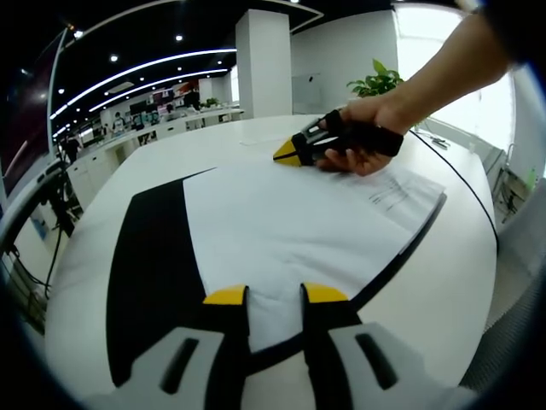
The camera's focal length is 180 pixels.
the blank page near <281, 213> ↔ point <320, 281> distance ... 0.090 meters
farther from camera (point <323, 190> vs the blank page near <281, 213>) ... point <323, 190>
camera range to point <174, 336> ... 0.047 meters
